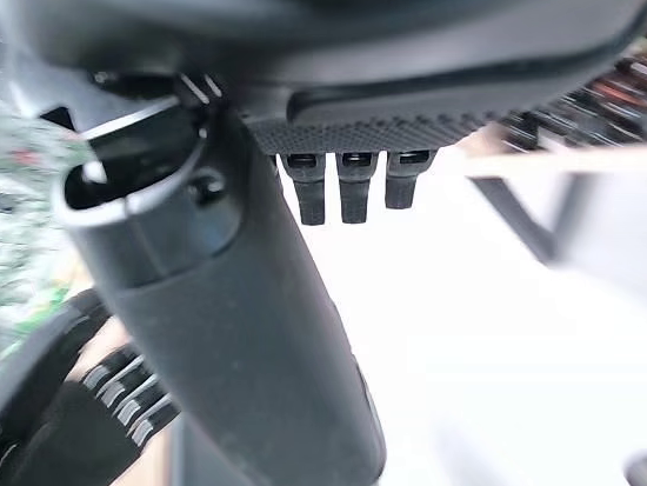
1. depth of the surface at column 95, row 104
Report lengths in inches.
roughly 2.0 in
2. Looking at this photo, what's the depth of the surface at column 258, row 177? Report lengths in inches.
roughly 2.5 in
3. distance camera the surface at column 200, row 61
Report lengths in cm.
roughly 5.1 cm
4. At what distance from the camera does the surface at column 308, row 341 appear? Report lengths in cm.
roughly 7.3 cm
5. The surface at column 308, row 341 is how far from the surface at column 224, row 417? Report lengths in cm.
roughly 2.2 cm
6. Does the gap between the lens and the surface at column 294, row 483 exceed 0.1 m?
nope
